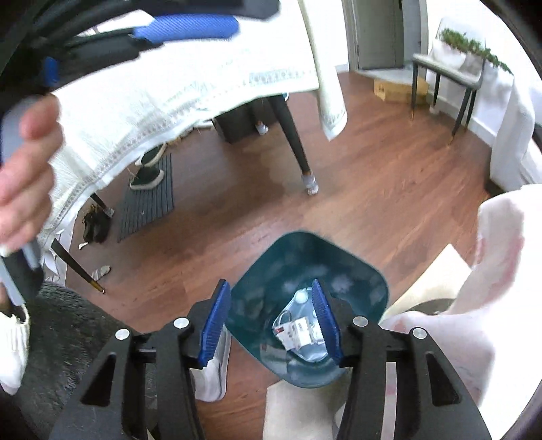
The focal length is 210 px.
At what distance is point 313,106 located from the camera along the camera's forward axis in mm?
1168

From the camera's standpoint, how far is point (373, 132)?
915mm

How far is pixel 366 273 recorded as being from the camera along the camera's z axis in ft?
1.057

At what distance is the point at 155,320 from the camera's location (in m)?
0.617

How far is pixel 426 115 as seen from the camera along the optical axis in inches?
37.36

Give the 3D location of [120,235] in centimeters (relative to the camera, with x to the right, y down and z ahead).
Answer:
(-80.1, 4.0, 90.4)

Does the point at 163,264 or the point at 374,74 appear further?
the point at 374,74

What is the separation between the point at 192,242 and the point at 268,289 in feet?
1.441

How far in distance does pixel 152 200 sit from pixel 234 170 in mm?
477

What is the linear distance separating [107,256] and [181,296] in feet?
1.968

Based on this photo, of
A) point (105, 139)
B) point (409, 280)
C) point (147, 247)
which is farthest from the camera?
point (147, 247)

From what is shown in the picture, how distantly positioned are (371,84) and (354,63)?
48.5cm

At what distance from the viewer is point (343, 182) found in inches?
30.36

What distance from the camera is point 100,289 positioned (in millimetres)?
717

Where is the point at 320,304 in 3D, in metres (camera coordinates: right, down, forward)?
(0.025, 0.038, 0.096)

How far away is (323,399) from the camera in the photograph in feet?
1.221

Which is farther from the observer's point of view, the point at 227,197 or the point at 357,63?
the point at 357,63

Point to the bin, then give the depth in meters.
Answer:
[305,257], 0.448 meters
